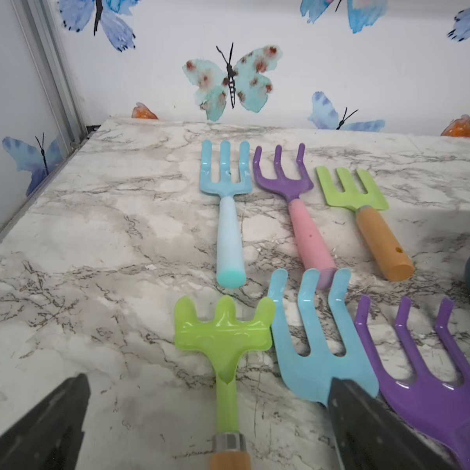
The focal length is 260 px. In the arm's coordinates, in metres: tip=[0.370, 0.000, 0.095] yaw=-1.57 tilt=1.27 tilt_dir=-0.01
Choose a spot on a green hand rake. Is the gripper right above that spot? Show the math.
Green hand rake: at (223, 333)
Going straight down, the gripper lands at: (205, 445)
Error right in the picture ≈ 0.013 m
Error up in the picture ≈ 0.060 m
Picture right, in the arm's axes = (cos(yaw), sin(yaw)) = (cos(-1.57), sin(-1.57)) = (0.001, -1.000)
Picture up, in the arm's axes = (-sin(yaw), cos(yaw)) = (1.000, 0.001)
Move = error right × picture right + error up × picture up = 0.013 × (0.001, -1.000) + 0.060 × (1.000, 0.001) = (0.060, -0.013) m
Target = tip + move = (0.370, 0.000) + (0.060, -0.013) = (0.430, -0.013) m
Length of the move = √(0.060² + (-0.013)²) = 0.061 m
Lined up (within 0.02 m)? 0.061 ≥ 0.02, so no
